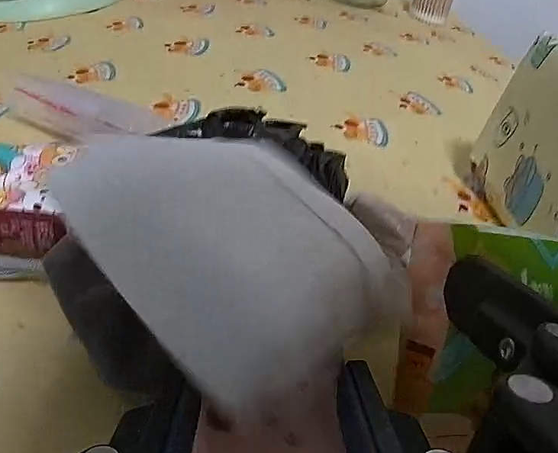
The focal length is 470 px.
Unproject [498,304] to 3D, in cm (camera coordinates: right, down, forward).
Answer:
(5.2, 1.8, 10.2)

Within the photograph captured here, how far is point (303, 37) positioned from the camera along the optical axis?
413 millimetres

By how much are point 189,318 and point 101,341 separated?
0.137 feet

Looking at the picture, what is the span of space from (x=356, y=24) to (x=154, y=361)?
46.3 centimetres

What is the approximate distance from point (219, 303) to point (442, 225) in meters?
0.068

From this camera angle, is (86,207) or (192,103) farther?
(192,103)

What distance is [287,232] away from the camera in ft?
0.366

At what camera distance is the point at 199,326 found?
9.5 cm

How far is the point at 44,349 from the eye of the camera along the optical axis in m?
0.140

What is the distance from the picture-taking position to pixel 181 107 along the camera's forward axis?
275 millimetres

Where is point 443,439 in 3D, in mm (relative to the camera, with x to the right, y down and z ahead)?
(54, 68, 135)

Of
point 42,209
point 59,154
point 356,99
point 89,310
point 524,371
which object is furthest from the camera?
point 356,99

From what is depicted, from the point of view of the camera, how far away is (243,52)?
0.360 metres

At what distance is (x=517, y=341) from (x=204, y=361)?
66 mm

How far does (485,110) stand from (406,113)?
0.094 m

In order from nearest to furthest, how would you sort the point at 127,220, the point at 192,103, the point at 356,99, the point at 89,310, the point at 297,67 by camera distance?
the point at 127,220 < the point at 89,310 < the point at 192,103 < the point at 356,99 < the point at 297,67

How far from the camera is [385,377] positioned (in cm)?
15.4

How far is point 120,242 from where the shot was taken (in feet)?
0.315

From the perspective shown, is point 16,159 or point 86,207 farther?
point 16,159

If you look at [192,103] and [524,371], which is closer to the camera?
[524,371]

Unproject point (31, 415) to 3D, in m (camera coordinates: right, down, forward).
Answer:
(-0.076, 0.057, 0.122)

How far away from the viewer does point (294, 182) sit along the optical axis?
12.1cm

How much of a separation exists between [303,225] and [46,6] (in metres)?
0.421
